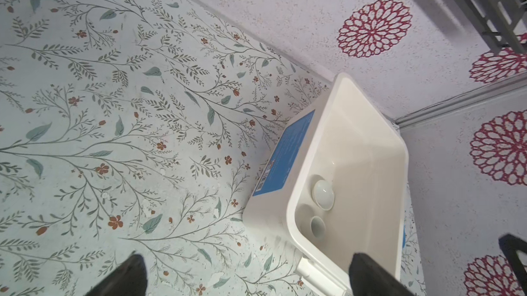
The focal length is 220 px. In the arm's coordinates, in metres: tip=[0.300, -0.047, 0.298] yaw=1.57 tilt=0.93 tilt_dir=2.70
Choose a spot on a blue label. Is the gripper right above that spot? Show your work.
Blue label: at (285, 155)
Spot straight below the gripper: (151, 239)
Gap right in the picture ≈ 0.207 m
Gap up in the picture ≈ 0.135 m
Picture right, in the arm's axes = (cos(yaw), sin(yaw)) = (cos(1.57), sin(1.57)) = (0.001, 1.000)
Picture up, in the arm's axes = (-sin(yaw), cos(yaw)) = (-1.000, 0.001)
Move = gap right × picture right + gap up × picture up = 0.207 × (0.001, 1.000) + 0.135 × (-1.000, 0.001) = (-0.135, 0.207) m
Target = tip + move = (0.300, -0.047) + (-0.135, 0.207) = (0.165, 0.160) m
Length of the move = √((-0.135)² + 0.207²) = 0.247 m
Lined up (within 0.02 m)? 0.247 ≥ 0.02, so no
